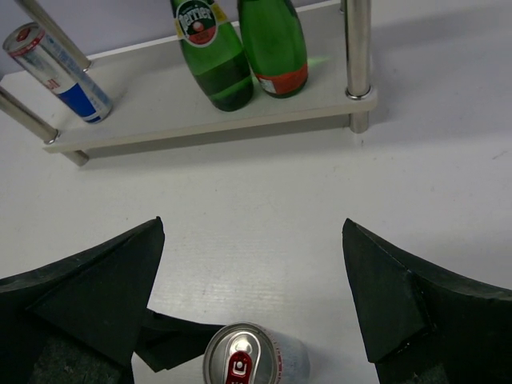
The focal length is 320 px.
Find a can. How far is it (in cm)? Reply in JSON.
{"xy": [36, 51], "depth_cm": 37.2}
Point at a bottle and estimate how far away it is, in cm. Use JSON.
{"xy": [212, 48], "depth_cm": 32.6}
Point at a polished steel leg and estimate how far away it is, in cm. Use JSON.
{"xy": [11, 106], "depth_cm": 42.2}
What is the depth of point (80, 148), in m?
0.474
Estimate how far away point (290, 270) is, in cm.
35.4
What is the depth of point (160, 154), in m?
0.496
